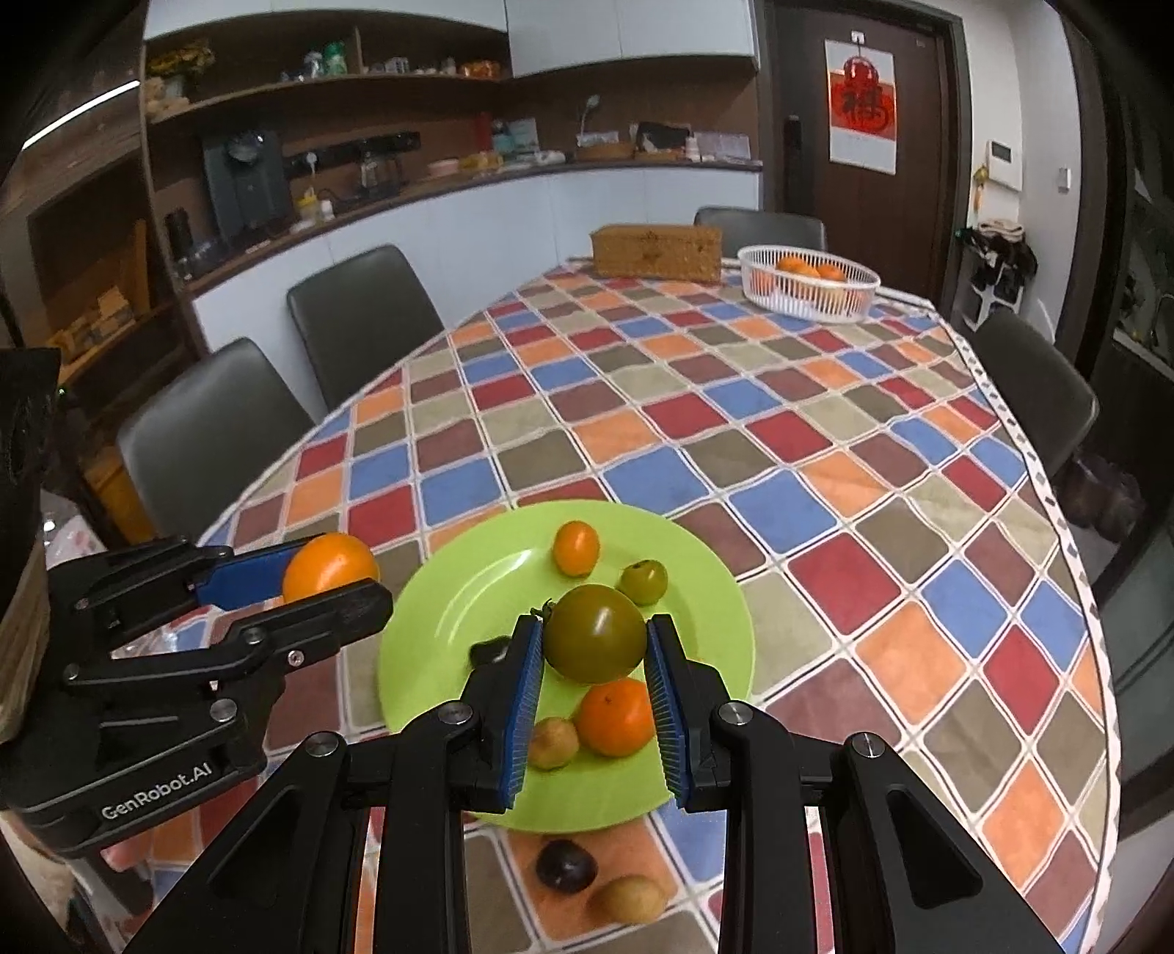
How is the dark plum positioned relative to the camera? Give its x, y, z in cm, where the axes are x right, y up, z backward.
[-1.3, -16.1, -15.4]

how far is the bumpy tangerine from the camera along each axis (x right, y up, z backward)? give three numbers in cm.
[1.0, -9.8, -19.5]

